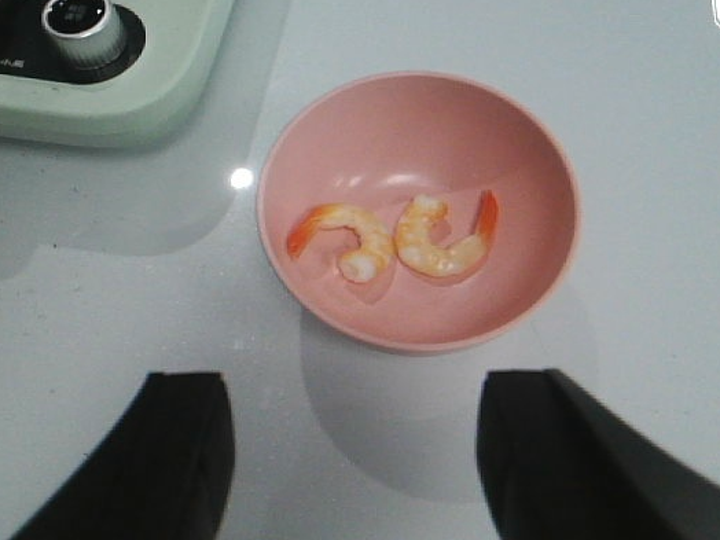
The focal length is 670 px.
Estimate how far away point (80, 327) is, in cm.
32.1
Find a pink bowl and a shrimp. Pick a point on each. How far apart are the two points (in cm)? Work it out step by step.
Pink bowl: pixel (393, 138), depth ≈ 33.4 cm
Shrimp: pixel (366, 261), depth ≈ 31.6 cm
Gap across the image ≈ 6.3 cm
Depth gap = 33.4 - 31.6 = 1.8 cm
Total distance = sqrt(gap across the image^2 + depth gap^2) = sqrt(6.3^2 + 1.8^2) = 6.6 cm
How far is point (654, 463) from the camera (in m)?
0.081
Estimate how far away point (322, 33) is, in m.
0.409
